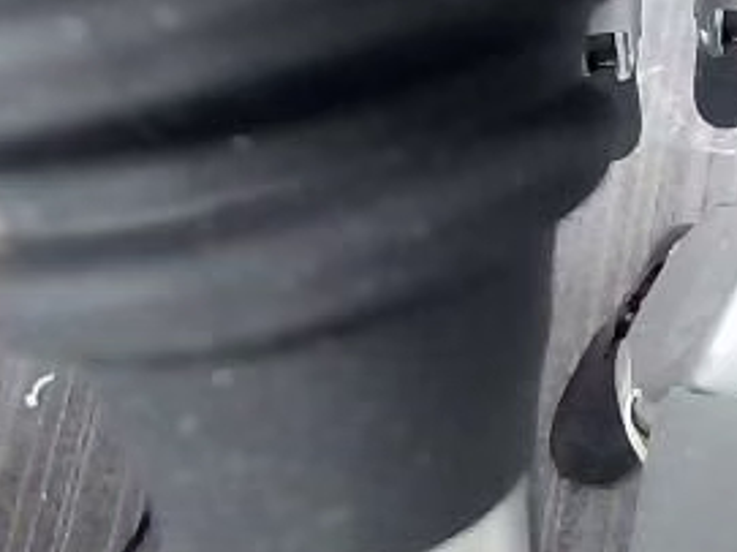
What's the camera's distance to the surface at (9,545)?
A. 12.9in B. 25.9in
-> B
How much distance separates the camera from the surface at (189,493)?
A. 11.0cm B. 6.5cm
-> B
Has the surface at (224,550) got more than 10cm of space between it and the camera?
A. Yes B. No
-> B
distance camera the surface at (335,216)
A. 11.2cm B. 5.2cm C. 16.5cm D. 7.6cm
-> B
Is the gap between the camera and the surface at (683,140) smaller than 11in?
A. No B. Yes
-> A
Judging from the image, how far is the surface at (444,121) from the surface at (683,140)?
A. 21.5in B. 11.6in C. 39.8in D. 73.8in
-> A
